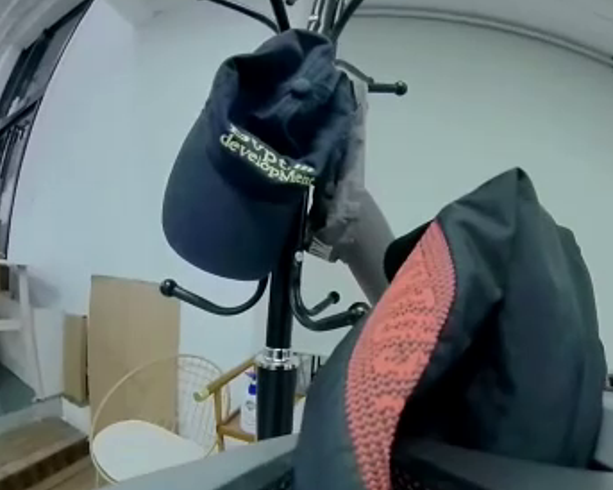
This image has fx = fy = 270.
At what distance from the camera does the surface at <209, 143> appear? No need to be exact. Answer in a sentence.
The z-distance from the camera to the surface at <209, 143> is 22 cm.

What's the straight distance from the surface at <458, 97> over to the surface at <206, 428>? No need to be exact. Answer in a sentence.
The surface at <458, 97> and the surface at <206, 428> sit about 187 cm from each other.

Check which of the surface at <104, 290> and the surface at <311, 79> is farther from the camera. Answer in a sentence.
Looking at the surface at <104, 290> and the surface at <311, 79>, the one further back is the surface at <104, 290>.

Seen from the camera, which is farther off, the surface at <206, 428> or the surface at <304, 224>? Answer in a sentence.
Of the surface at <206, 428> and the surface at <304, 224>, the camera is farther from the surface at <206, 428>.

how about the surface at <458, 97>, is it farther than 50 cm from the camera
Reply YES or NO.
YES

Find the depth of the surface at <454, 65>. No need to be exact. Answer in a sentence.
The surface at <454, 65> has a depth from the camera of 114 cm.

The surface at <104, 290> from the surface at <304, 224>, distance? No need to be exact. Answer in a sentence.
The Euclidean distance from the surface at <104, 290> to the surface at <304, 224> measures 139 cm.

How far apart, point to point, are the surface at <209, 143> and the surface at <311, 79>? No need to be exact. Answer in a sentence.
As the crow flies, the surface at <209, 143> to the surface at <311, 79> is 11 cm.

